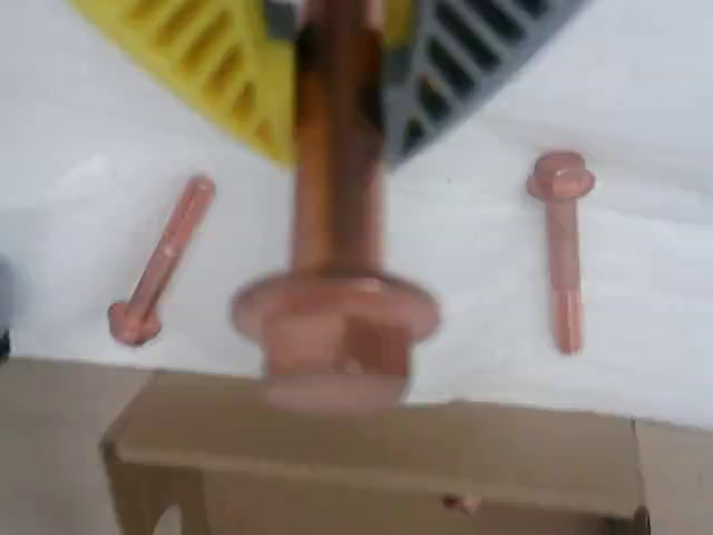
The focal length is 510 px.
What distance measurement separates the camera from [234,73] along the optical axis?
3.06 inches

